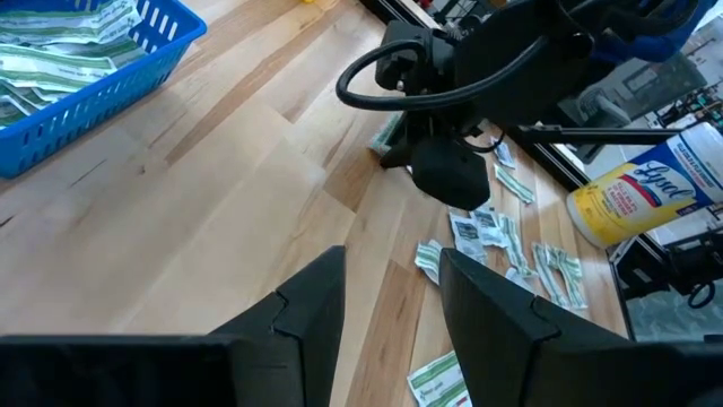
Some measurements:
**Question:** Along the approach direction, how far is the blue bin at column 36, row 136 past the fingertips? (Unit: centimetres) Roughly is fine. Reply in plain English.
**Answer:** Depth-wise, along the approach, the blue bin at column 36, row 136 lies in front of the fingers by 8 centimetres.

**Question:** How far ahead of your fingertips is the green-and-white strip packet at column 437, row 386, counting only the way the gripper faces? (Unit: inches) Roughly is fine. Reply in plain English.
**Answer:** To be level with the green-and-white strip packet at column 437, row 386, the gripper must still advance 5 inches.

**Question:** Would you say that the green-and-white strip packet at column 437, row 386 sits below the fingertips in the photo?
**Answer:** Yes.

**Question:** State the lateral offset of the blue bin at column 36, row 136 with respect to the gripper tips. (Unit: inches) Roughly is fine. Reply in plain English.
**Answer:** For the fingers to line up with the blue bin at column 36, row 136, the hand should shift 7 inches to the left.

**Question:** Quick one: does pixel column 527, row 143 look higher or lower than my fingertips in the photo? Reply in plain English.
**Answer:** Pixel column 527, row 143 is higher in the photo.

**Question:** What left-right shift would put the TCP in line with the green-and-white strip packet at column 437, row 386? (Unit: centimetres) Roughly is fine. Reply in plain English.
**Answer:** Relative to the jaws, the side-to-side position of the green-and-white strip packet at column 437, row 386 is 5 centimetres to the right.

